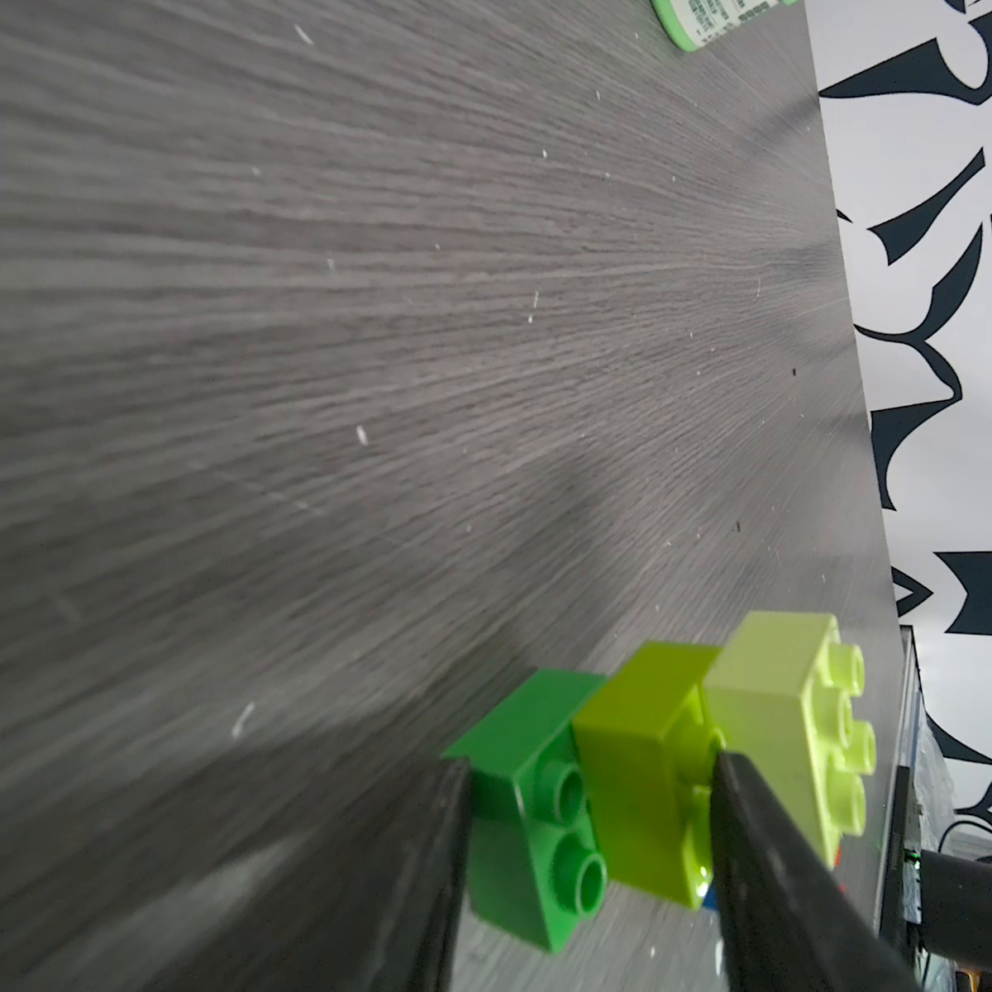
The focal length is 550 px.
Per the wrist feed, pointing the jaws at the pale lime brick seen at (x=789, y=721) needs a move up.
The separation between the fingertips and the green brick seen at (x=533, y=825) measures 15 millimetres.
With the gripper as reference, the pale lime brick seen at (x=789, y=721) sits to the right.
